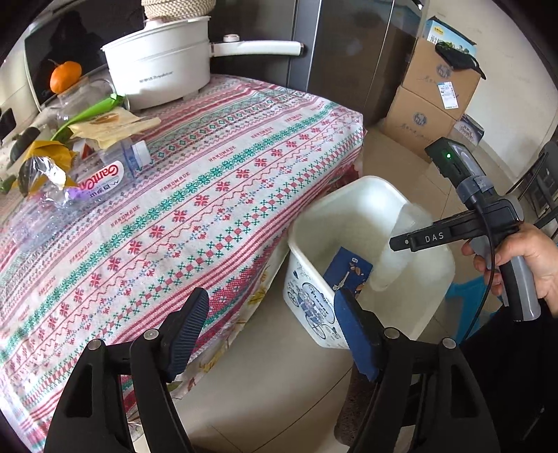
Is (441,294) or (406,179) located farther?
(406,179)

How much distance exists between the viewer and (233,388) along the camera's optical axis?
1.216 ft

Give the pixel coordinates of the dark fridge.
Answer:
(349, 52)

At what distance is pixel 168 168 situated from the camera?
245 millimetres

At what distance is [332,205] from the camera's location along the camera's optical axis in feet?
1.023

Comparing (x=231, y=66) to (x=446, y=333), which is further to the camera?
(x=231, y=66)

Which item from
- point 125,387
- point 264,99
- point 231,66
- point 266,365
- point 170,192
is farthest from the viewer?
point 231,66

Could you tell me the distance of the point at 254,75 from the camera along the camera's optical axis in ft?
1.763

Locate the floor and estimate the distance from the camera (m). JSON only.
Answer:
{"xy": [415, 163], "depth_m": 0.860}

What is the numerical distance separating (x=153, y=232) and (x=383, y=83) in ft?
3.425

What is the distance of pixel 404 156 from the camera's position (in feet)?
2.871

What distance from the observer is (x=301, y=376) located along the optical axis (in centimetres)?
39.6

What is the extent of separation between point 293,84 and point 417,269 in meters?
0.534

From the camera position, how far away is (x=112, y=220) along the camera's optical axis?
7.78 inches

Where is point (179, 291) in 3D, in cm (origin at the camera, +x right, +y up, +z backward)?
(-7.7, -4.6, -16.2)

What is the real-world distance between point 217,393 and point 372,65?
1.099 meters

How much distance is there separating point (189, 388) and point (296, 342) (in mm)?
301

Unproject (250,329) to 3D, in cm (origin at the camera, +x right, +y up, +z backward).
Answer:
(-5.0, -20.7, -44.1)

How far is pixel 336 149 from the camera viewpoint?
26.6 centimetres
